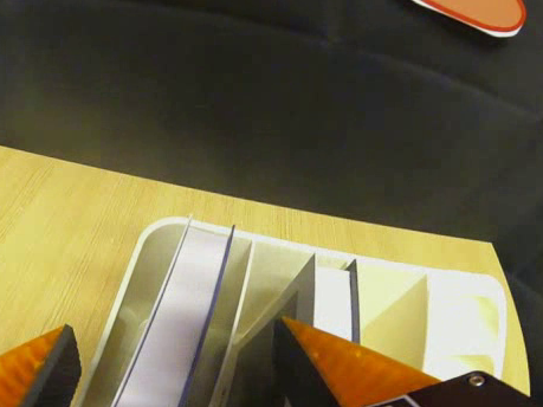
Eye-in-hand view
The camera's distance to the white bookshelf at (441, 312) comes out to 30 centimetres.
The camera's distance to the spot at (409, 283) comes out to 34 centimetres.
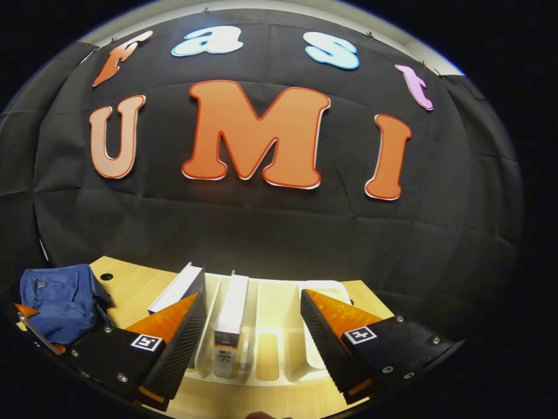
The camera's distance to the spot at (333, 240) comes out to 55 centimetres.
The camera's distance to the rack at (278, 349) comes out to 31 centimetres.
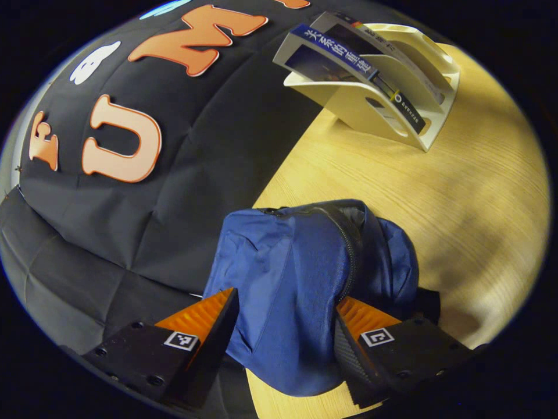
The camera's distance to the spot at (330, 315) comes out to 10 centimetres.
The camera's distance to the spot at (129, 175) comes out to 48 centimetres.
